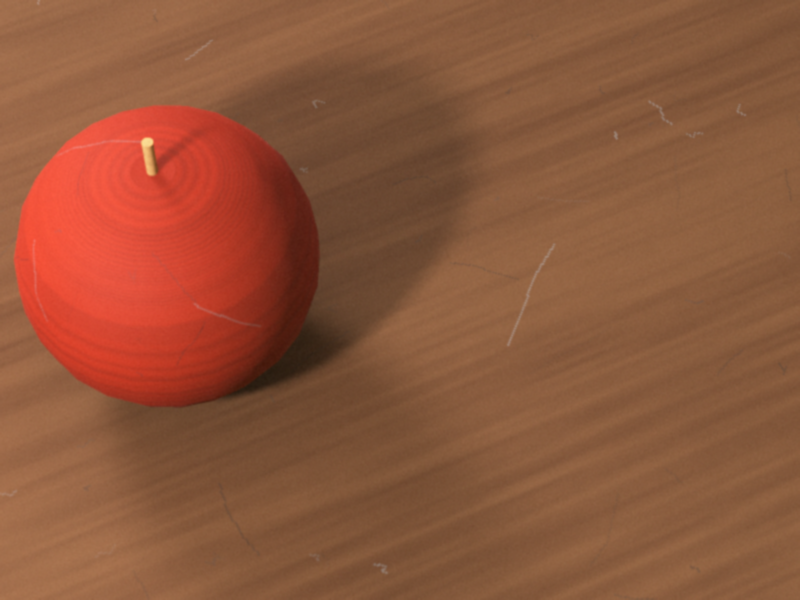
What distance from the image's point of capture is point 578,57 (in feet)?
2.080

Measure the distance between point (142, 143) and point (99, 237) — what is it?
2.3 cm

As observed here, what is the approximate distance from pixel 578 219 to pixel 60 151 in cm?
13.2

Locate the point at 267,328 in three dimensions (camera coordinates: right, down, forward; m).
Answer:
(-0.029, 0.006, 0.543)

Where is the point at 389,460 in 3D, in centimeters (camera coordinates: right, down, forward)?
(-0.2, 3.7, 56.7)

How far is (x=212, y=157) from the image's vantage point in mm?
540

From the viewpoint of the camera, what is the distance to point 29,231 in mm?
544

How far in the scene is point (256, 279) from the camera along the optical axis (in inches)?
21.09

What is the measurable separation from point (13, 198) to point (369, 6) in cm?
10.8

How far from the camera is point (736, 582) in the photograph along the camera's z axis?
0.546 m

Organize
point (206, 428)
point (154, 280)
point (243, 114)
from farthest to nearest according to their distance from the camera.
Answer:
point (243, 114), point (206, 428), point (154, 280)

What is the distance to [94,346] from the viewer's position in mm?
537

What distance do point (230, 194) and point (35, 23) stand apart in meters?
0.135

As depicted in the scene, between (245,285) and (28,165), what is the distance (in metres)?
0.108

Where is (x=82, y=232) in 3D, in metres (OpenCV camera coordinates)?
(-0.069, -0.015, 0.533)

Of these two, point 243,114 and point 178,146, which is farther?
point 243,114

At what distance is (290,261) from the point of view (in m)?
0.543

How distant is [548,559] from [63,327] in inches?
4.73

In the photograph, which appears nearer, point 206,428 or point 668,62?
point 206,428

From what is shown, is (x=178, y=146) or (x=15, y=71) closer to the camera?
(x=178, y=146)

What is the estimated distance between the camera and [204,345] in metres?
0.536

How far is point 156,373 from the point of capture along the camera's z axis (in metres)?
0.539

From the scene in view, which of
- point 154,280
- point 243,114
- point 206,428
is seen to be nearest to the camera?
point 154,280
